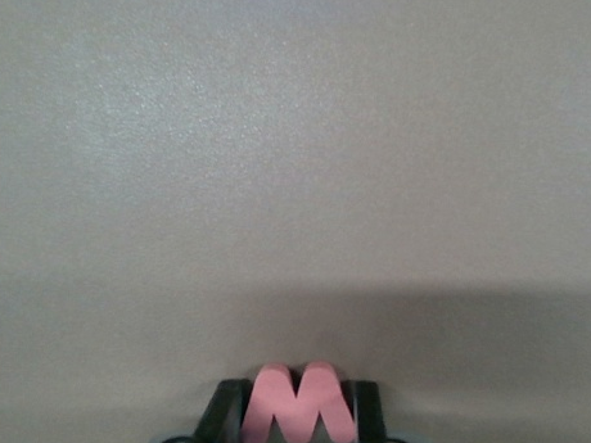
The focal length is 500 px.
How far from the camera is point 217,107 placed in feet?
0.527

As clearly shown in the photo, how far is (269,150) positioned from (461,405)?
0.334ft

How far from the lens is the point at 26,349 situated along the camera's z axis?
16.7 cm

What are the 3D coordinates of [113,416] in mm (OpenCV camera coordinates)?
(-59, 63, 164)

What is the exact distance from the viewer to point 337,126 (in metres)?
0.157

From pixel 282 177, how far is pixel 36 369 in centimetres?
10.1

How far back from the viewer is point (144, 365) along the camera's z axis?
0.535 ft

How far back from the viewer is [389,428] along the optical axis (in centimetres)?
15.6

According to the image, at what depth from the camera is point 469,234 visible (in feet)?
0.503

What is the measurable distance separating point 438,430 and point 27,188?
154 mm

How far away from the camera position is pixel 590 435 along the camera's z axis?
15.0 cm

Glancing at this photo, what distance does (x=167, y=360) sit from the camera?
0.533 ft

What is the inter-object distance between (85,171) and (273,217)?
0.204 feet

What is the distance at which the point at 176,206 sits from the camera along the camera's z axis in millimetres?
162

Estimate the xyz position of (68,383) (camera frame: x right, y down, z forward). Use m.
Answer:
(-0.073, 0.053, 0.166)

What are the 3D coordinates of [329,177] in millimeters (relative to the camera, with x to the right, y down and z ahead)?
(11, -14, 157)

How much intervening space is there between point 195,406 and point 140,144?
8.6cm

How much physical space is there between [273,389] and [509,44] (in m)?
0.130
